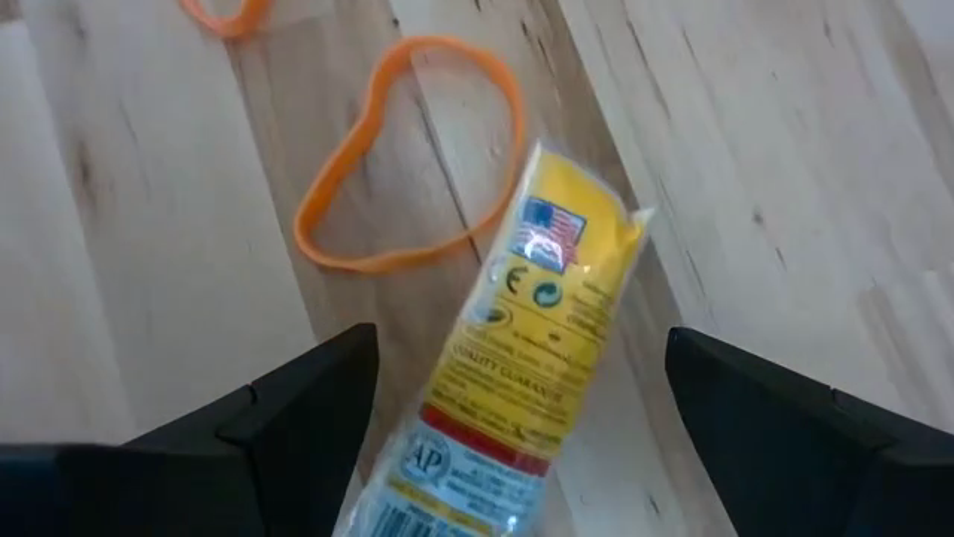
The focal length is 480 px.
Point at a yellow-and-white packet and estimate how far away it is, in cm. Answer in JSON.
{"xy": [513, 351], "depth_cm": 9.7}
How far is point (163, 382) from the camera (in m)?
0.11
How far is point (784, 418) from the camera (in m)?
0.07
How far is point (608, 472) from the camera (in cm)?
11.7
